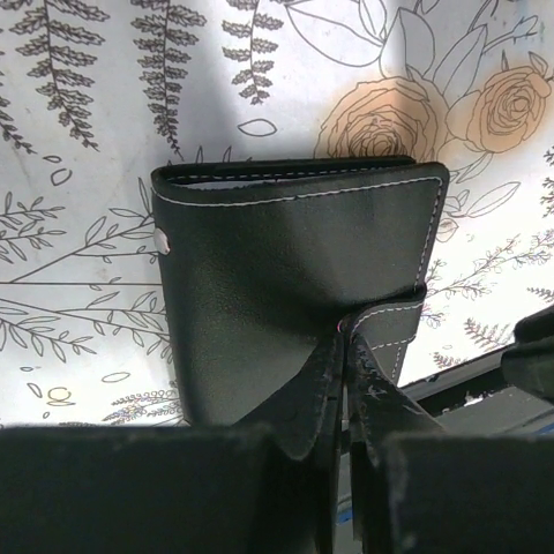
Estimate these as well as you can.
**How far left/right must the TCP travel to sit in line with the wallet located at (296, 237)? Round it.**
Best guess: 1 cm left.

